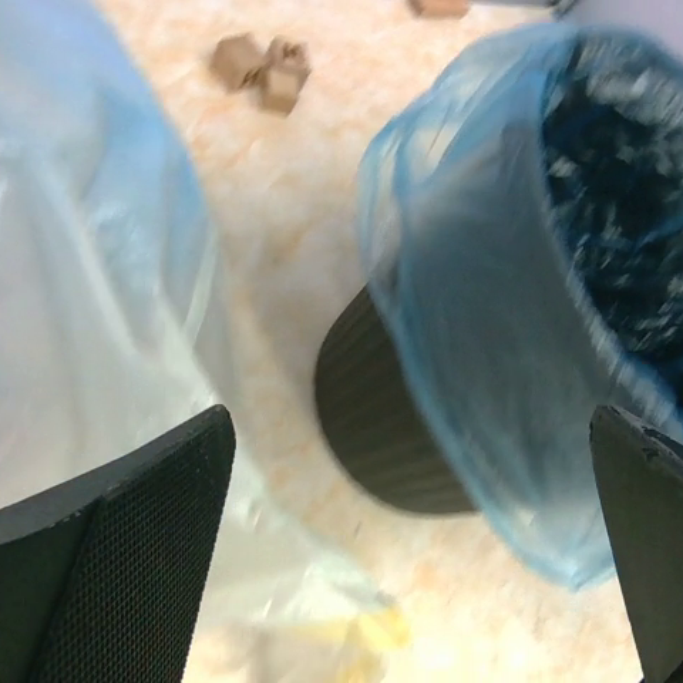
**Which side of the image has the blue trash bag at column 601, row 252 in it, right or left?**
right

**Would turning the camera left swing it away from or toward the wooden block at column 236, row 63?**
toward

